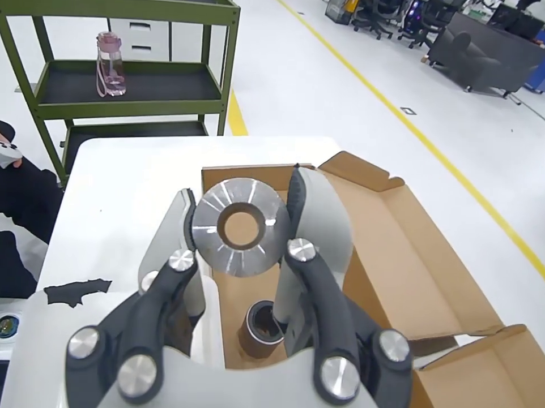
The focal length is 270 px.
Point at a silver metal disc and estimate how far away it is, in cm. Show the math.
Position in the image: (233, 196)
Endpoints: (225, 273), (256, 180)
Apparent size = sqrt((256 - 225)^2 + (273 - 180)^2) = 98 px
Real size: about 4.0 cm
Depth = focal length * real size / apparent size = 270 * 4.0 / 98 = 11.0 cm
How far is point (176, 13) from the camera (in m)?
0.77
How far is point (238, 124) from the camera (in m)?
1.69
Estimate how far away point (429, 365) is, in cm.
28.6
